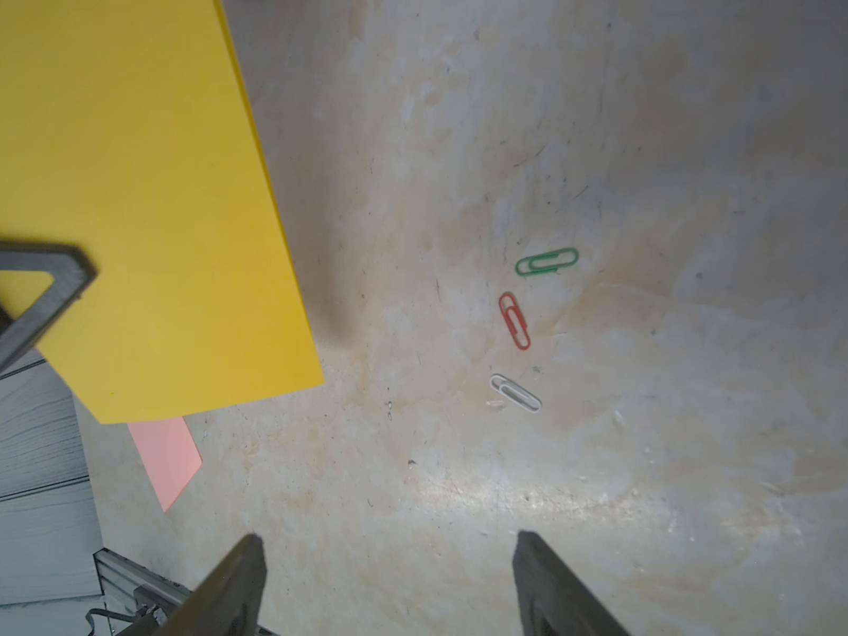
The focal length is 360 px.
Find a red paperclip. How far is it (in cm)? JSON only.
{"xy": [514, 321], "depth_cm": 17.8}
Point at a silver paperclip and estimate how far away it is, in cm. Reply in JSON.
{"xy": [514, 391], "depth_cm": 18.3}
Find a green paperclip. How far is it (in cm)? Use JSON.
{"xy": [547, 261], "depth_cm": 16.6}
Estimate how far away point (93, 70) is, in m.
0.127
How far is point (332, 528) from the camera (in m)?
0.278
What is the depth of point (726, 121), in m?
0.127
